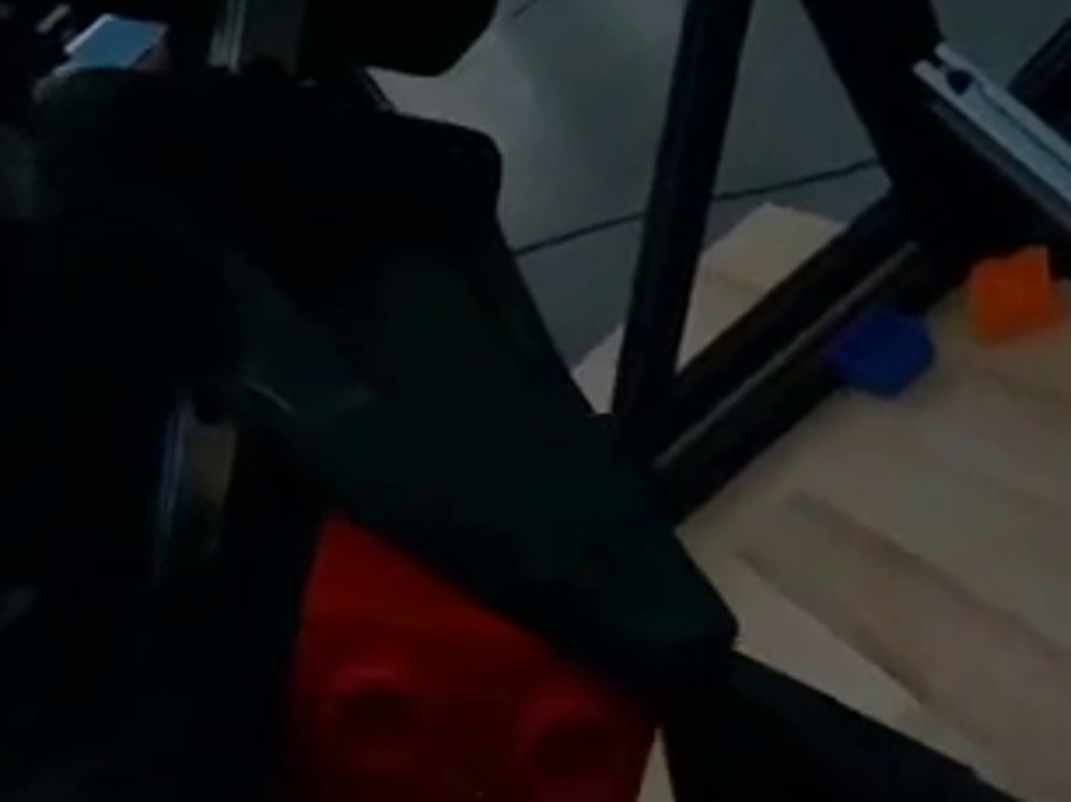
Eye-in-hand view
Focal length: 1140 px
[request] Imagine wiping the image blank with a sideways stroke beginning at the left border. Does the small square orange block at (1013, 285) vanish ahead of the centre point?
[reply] No
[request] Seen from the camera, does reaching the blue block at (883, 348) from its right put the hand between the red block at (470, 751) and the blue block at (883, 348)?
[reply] No
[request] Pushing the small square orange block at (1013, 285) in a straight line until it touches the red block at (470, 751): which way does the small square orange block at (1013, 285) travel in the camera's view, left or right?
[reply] Left
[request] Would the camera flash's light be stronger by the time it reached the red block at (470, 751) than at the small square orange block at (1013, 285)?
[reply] Yes
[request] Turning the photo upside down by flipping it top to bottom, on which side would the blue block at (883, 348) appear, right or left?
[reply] Right
